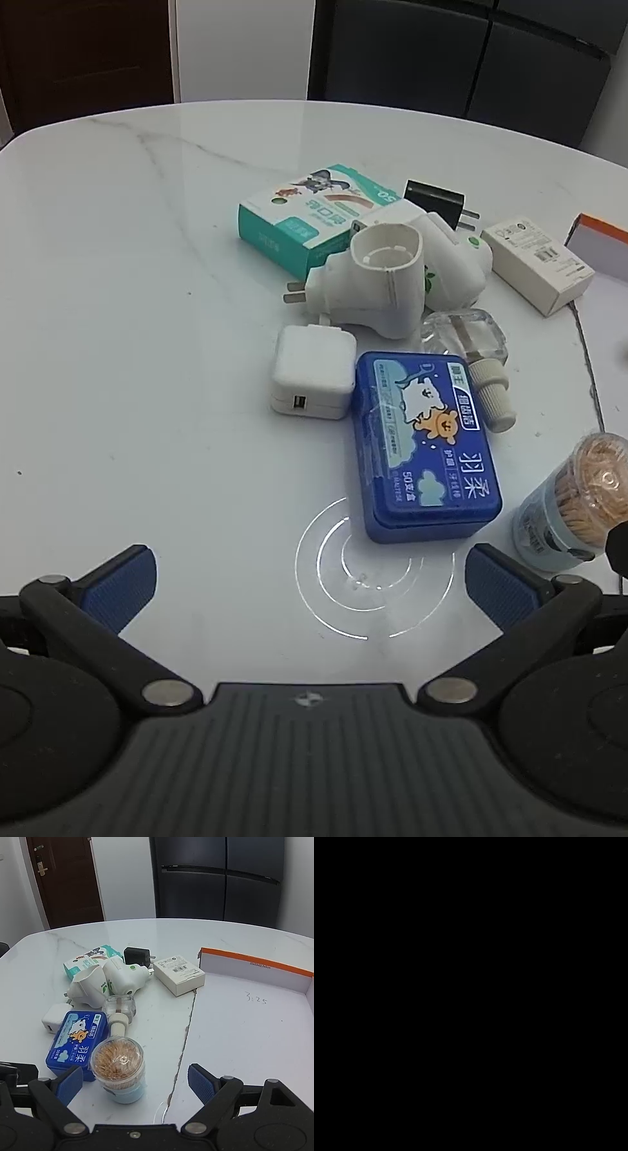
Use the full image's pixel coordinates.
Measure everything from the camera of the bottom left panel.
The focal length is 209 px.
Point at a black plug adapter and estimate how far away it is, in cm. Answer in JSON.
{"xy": [136, 955], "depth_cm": 35.6}
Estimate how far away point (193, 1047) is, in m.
0.246
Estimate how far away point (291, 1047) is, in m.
0.221
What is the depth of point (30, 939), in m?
0.580
